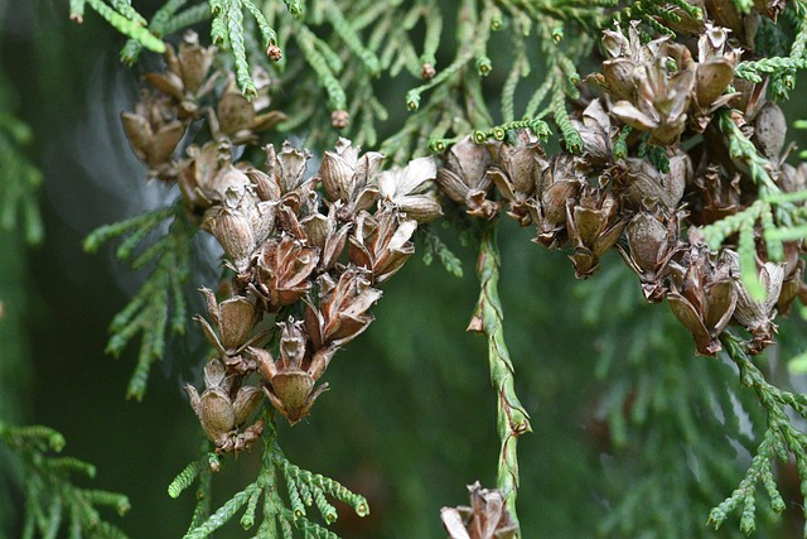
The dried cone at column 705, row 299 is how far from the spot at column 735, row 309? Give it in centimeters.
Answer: Roughly 0.6 centimeters.
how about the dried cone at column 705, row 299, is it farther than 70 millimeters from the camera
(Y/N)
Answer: Y.
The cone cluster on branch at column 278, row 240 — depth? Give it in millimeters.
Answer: Roughly 169 millimeters.
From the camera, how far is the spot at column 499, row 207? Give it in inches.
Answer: Roughly 7.2 inches.
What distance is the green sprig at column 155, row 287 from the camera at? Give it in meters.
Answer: Roughly 0.213 meters.
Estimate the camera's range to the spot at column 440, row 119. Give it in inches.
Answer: Roughly 8.1 inches.
